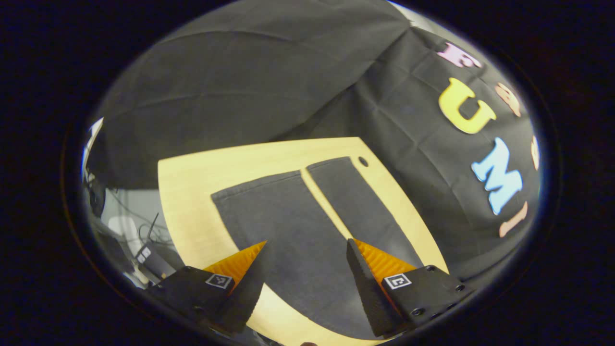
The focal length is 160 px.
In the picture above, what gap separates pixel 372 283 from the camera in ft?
0.213

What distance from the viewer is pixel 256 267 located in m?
0.095

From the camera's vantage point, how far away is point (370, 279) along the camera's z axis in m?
0.070

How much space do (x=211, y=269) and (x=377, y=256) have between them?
124 mm

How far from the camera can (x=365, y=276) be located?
0.245ft

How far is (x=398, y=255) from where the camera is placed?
0.374 m

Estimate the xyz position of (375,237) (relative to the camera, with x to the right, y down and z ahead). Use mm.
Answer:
(199, 202, 385)

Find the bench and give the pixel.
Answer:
(192,192)

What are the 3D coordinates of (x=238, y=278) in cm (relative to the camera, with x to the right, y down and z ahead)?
(-4.4, 7.2, 6.9)

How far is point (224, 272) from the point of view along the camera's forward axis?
0.073m

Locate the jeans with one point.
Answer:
(307, 226)

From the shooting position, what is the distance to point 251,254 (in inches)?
4.22

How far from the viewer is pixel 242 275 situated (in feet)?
0.243
